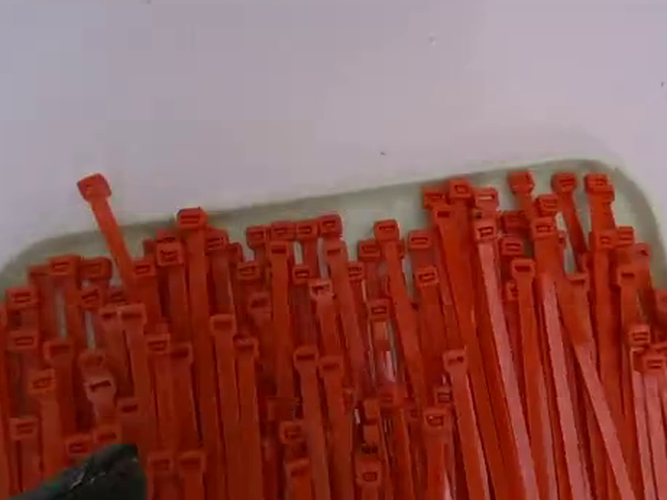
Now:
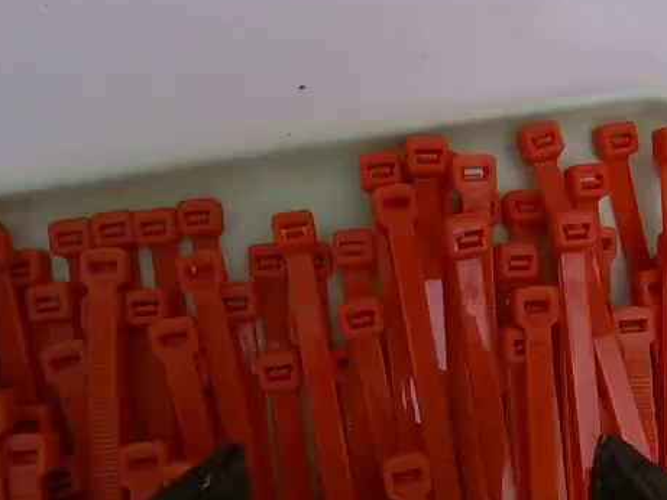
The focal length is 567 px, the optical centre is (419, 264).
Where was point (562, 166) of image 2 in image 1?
[533, 196]
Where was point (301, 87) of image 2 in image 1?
[383, 152]
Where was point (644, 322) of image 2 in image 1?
[584, 281]
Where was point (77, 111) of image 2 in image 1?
[256, 165]
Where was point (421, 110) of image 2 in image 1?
[452, 165]
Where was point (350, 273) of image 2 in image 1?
[419, 254]
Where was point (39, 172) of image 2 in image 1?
[237, 199]
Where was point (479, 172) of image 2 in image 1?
[489, 198]
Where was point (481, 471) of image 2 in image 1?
[495, 362]
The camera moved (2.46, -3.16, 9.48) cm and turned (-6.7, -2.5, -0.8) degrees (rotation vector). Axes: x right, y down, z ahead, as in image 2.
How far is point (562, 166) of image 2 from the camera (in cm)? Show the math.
Match in image 1: (533, 196)
Lens distortion: small
Corrected for the turn = (533, 196) rotated by (6.7, 2.5, 0.8) degrees = (563, 128)
Disparity in y = 128 - 166 = -38 px
Pixels from centre = 128 - 264 = -136 px
Depth = (focal length × move down - pixels from centre × move ahead) / disparity = (567 × (-3.16) - (-136) × 9.48) / (-38) = (-1791.72 - (-1289.28)) / (-38) = -502.44 / (-38) = 13.2 cm
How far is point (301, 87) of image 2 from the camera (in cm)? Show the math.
Match in image 1: (383, 152)
Lens distortion: small
Corrected for the turn = (383, 152) rotated by (6.7, 2.5, 0.8) degrees = (409, 81)
Disparity in x = 409 - 301 = 108 px
Pixels from centre = 409 - 419 = -10 px
Depth = (focal length × move right - pixels from centre × move ahead) / disparity = (567 × 2.46 - (-10) × 9.48) / 108 = (1394.82 - (-94.8)) / 108 = 1489.62 / 108 = 13.8 cm
